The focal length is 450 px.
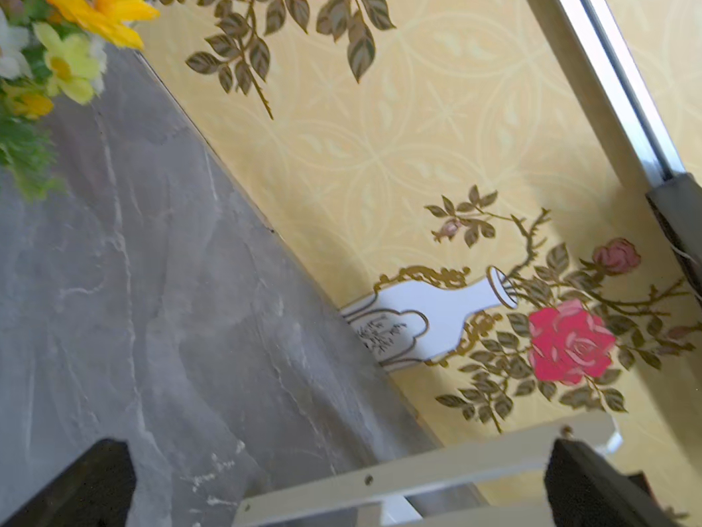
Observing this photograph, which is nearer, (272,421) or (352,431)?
(272,421)

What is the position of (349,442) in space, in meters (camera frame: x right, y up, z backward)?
(-0.004, -0.189, -0.535)

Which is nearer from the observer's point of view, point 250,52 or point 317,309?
point 250,52

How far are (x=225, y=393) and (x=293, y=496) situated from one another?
4.33 inches

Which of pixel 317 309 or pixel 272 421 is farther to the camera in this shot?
pixel 317 309

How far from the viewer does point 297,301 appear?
55.6 cm

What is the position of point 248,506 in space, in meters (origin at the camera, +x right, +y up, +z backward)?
(-0.085, -0.183, -0.380)

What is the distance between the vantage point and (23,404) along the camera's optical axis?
288 mm

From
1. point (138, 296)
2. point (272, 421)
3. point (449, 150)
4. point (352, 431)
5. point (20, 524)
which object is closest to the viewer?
point (20, 524)

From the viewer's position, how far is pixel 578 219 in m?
0.504

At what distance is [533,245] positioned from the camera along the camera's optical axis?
0.533 m

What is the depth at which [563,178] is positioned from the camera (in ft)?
1.584

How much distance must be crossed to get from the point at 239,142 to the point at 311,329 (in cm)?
23.6

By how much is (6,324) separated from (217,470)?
0.194 m

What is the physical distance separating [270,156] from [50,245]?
0.887 ft

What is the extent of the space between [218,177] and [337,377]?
0.271 m

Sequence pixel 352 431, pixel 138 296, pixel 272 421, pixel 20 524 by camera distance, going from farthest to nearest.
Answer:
pixel 352 431 → pixel 272 421 → pixel 138 296 → pixel 20 524

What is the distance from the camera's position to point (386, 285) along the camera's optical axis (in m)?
0.608

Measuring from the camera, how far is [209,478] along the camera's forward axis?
14.83 inches

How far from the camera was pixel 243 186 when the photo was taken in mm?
571

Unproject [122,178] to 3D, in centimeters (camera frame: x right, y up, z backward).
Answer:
(-21.8, 7.7, -40.7)

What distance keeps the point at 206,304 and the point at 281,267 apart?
0.441ft

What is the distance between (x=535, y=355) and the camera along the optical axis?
619 mm
